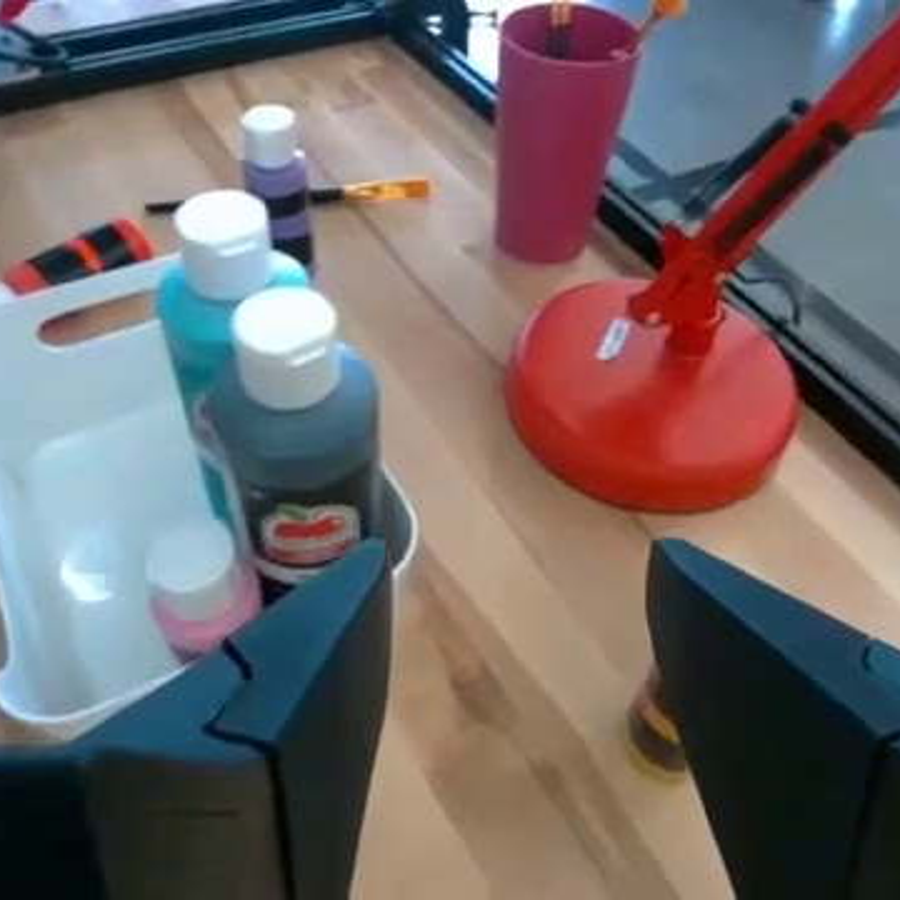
[INFO] EE-frame delta to the small purple bottle at (273, 161): Left by 107 mm, up by 44 mm, forward by 343 mm
[INFO] the teal bottle at (233, 266) left/right from fingers: Left by 78 mm
[INFO] fingertips to the teal bottle at (233, 266) along approach axis: 147 mm
[INFO] the pink cup lateral displacement: Right by 41 mm
[INFO] TCP to the pink cup along tool axis: 361 mm
